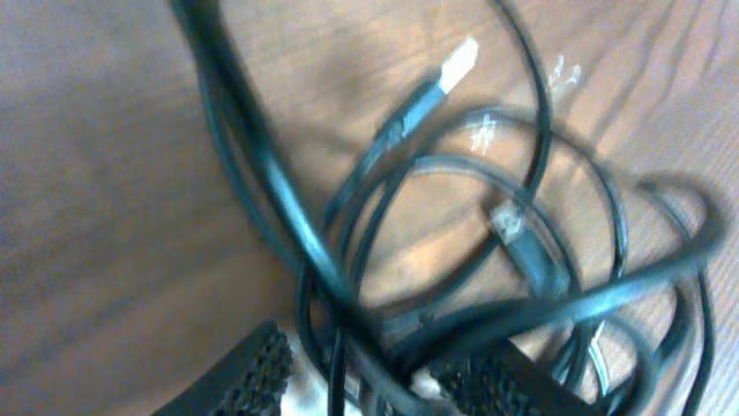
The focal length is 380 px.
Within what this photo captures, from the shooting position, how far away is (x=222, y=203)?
12.2 centimetres

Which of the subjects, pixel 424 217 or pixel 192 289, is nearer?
pixel 192 289

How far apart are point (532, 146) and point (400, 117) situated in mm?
68

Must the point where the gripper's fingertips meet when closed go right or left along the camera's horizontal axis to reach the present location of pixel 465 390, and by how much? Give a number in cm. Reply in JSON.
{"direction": "right", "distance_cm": 2.2}

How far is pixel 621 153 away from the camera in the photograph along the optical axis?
197mm

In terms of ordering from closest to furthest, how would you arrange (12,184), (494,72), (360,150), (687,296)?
(12,184) < (360,150) < (494,72) < (687,296)

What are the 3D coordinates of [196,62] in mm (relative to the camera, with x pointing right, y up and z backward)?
(-60, 50, -127)

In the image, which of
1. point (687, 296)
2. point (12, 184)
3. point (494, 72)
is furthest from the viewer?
point (687, 296)

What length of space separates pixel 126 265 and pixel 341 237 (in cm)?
6.6

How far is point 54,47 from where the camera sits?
0.370 feet

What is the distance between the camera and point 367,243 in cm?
13.7

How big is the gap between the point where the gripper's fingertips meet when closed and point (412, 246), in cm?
5.5

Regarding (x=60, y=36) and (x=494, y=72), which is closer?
(x=60, y=36)

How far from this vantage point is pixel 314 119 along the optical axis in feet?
0.455

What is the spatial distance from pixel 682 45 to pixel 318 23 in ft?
0.785

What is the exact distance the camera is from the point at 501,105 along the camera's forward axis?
17.3 centimetres

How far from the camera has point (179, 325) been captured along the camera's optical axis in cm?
11.2

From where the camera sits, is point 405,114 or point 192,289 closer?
point 192,289

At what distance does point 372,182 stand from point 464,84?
6.6 cm

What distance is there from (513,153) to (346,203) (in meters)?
0.084

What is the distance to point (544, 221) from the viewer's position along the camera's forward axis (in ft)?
0.555

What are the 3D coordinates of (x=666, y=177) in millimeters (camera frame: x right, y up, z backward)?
(165, 17, -207)

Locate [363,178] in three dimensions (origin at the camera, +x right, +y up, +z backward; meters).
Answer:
(-0.003, 0.011, -0.141)

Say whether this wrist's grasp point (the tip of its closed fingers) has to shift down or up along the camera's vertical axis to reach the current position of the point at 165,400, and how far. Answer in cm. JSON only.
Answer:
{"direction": "down", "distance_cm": 2.2}

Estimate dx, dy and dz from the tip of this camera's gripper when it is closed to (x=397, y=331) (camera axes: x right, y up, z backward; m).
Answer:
(0.010, -0.011, -0.041)

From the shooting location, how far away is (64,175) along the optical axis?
0.108 metres

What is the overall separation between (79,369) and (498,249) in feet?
0.483
